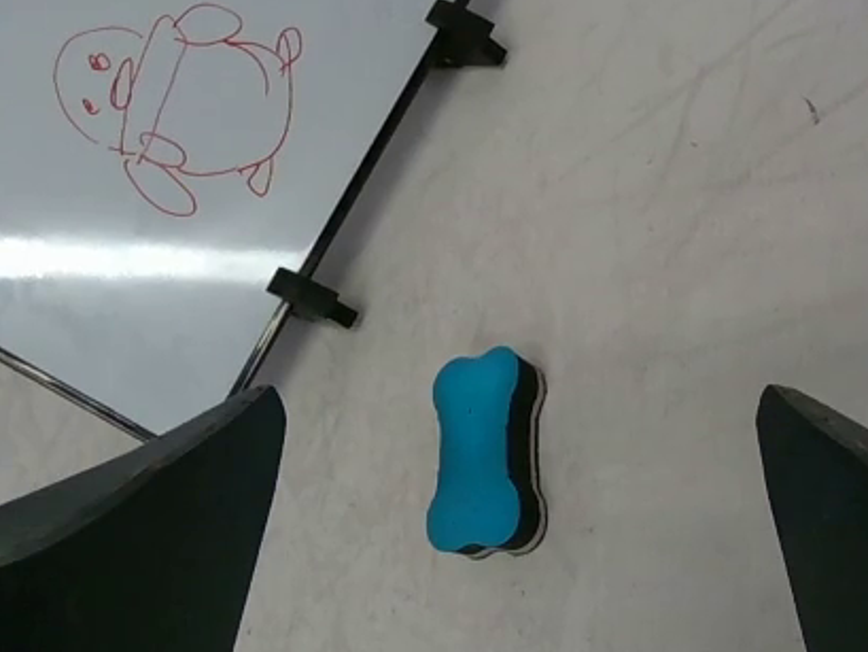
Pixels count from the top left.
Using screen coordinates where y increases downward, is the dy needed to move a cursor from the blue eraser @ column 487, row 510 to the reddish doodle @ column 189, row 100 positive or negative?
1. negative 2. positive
1

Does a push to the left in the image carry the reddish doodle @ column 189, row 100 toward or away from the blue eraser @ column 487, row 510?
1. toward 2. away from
2

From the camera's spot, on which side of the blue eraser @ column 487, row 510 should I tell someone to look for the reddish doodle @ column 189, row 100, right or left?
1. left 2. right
1

